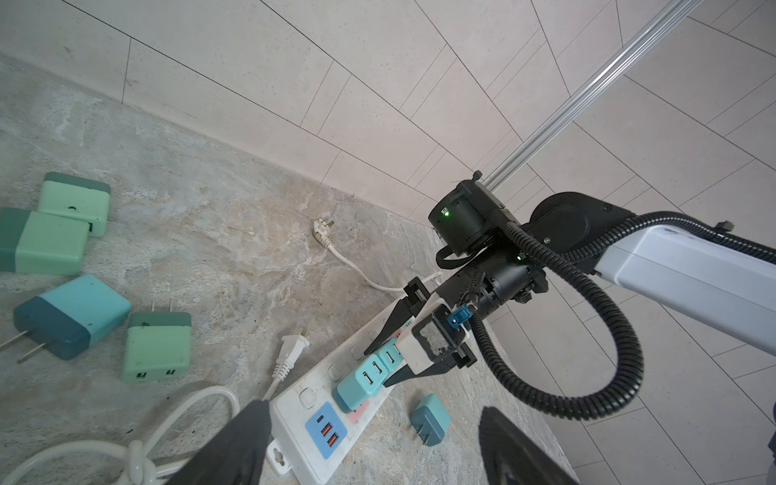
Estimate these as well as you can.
- Which way, and how far, should the hand shift sideways to be centered on the white power strip, in meters? Round it.
- Taken left-right from the claw, the white power strip is located 0.07 m to the left.
- How far forward until the jaws are level with the white power strip, in meters? Round it.
- The forward offset of the white power strip from the gripper's fingertips along the gripper's pointing direction is 0.07 m.
